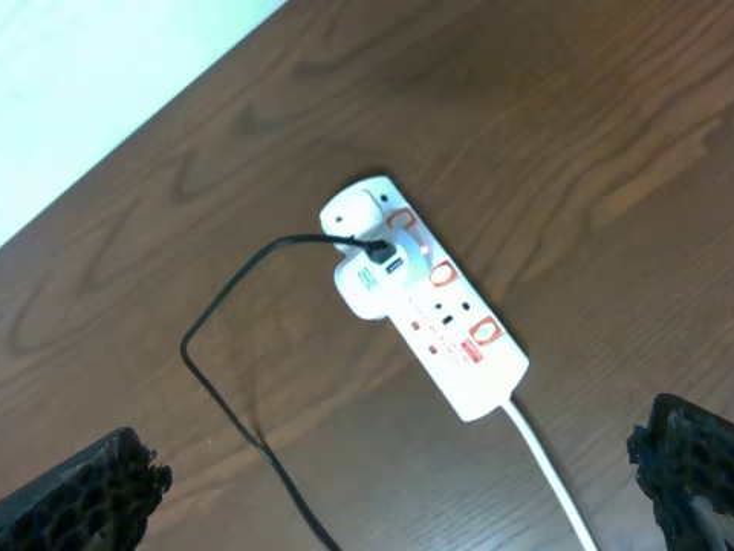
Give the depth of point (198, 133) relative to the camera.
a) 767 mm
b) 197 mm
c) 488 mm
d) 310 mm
c
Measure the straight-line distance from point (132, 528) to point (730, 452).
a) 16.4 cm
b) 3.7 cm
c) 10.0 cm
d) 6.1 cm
c
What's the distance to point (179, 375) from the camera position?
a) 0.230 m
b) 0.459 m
b
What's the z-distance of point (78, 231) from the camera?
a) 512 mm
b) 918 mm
a
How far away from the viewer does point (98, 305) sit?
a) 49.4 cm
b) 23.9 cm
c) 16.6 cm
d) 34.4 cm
a
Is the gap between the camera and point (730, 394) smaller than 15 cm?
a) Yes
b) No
b
